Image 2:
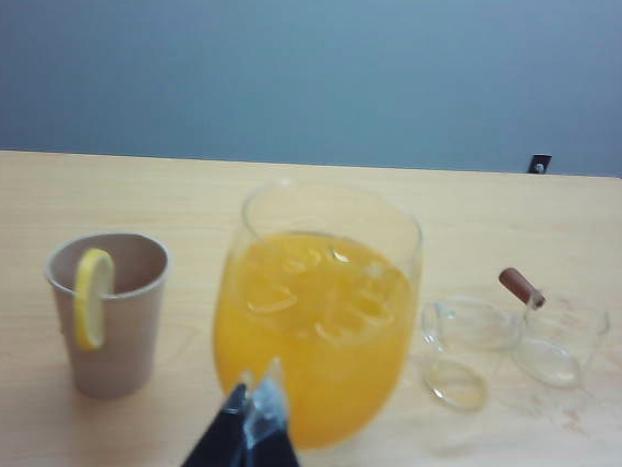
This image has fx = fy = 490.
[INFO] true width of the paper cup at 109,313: 6.2 centimeters
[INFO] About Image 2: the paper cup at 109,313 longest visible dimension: 10.8 centimeters
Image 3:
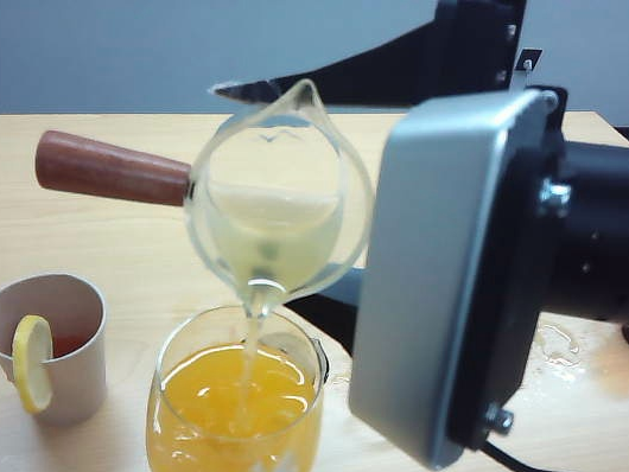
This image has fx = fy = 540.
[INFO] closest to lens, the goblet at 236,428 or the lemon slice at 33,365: the goblet
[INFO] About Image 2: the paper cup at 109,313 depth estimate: 28.7 centimeters
